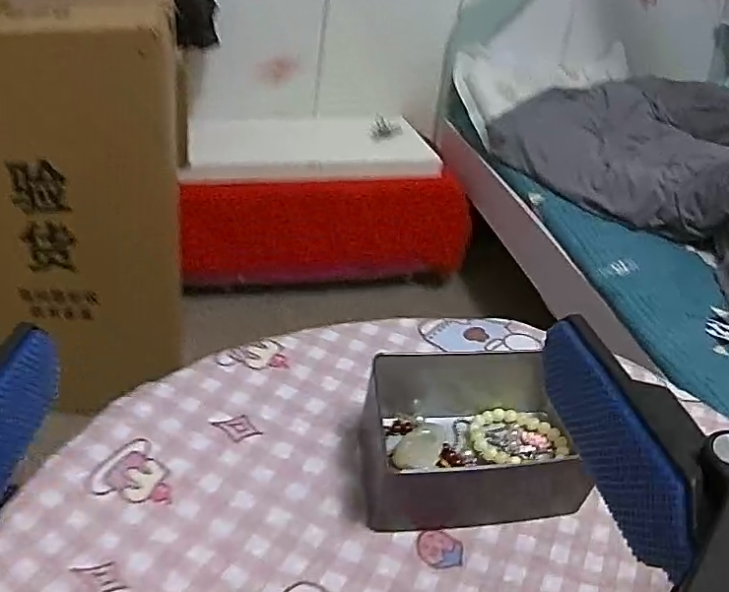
1. I'm checking: the surface at (310, 548) further than 20 centimeters from the camera?
[A] Yes
[B] No
[A]
2. With the surface at (222, 403) as zero, what's the depth of the surface at (618, 87)?
[A] 57.9 centimeters
[B] 110.8 centimeters
[B]
3. The surface at (630, 514) is how far from the surface at (222, 403)?
[A] 8.9 centimeters
[B] 36.3 centimeters
[C] 18.0 centimeters
[B]
4. Please report how much more distance separates the camera from the surface at (454, 363) than from the surface at (630, 514).
[A] 59.1 centimeters
[B] 16.4 centimeters
[C] 31.1 centimeters
[C]
5. I'm trying to tell which is farther from the camera, the surface at (272, 269) or the surface at (709, 168).
[A] the surface at (272, 269)
[B] the surface at (709, 168)
[A]
6. Taking depth into account, what's the distance between the surface at (272, 269) and the surface at (618, 87)?
[A] 106.6 centimeters
[B] 71.6 centimeters
[C] 32.4 centimeters
[D] 48.2 centimeters
[A]
7. what's the real distance the surface at (709, 168) to the surface at (310, 548)
[A] 114.9 centimeters
[B] 267.6 centimeters
[C] 75.3 centimeters
[D] 175.4 centimeters
[A]
